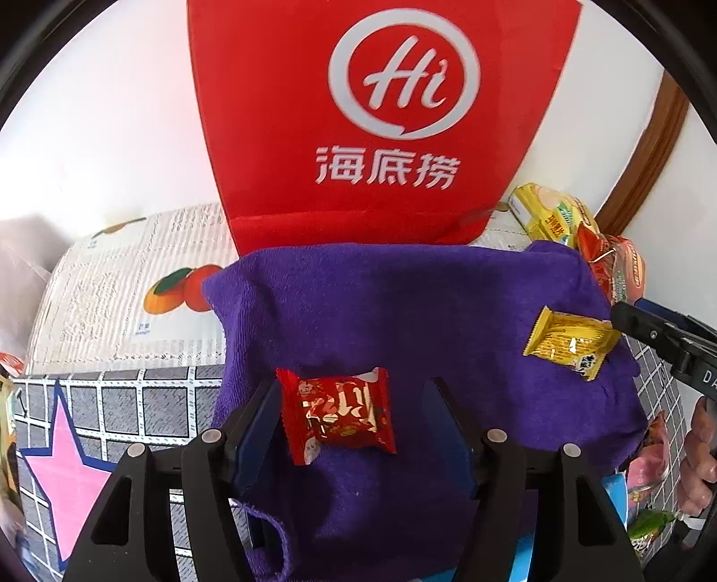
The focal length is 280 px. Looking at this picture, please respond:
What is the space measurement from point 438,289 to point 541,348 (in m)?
0.10

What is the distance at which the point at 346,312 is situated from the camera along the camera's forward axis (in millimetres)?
192

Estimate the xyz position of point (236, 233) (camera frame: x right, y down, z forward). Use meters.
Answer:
(-0.089, -0.059, 0.189)

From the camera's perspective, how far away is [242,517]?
0.381 feet

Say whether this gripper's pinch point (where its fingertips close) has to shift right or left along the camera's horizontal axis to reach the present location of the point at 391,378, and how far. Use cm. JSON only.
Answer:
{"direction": "right", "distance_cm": 2.5}

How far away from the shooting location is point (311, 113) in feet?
0.40

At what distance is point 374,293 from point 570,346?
6.60 inches

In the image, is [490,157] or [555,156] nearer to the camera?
[490,157]

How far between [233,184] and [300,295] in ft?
0.29

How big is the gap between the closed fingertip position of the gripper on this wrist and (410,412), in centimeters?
5.9

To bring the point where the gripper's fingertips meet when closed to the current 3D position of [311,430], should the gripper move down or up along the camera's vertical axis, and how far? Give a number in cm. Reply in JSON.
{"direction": "down", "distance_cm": 2.6}

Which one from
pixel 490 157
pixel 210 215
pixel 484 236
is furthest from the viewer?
pixel 484 236

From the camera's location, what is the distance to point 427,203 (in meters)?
0.19

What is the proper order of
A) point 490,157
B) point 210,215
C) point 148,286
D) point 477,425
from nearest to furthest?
point 477,425 < point 490,157 < point 148,286 < point 210,215

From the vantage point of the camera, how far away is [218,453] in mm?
65

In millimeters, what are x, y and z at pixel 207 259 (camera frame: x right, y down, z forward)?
(-132, -47, 220)

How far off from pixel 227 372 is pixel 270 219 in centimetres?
11.1

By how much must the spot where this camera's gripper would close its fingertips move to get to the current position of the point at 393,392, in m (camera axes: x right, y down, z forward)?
(0.026, 0.018, 0.041)

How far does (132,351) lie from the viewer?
163 mm

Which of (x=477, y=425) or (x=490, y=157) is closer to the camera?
(x=477, y=425)

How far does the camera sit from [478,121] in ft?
0.43

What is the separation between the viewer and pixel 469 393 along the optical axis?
0.18 metres

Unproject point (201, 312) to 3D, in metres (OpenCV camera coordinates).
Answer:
(-0.119, 0.001, 0.190)

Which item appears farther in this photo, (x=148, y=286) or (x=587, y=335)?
(x=148, y=286)

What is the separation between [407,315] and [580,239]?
10.05 inches

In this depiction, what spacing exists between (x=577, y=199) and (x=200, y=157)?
495 millimetres

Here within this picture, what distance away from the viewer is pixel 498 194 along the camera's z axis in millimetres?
193
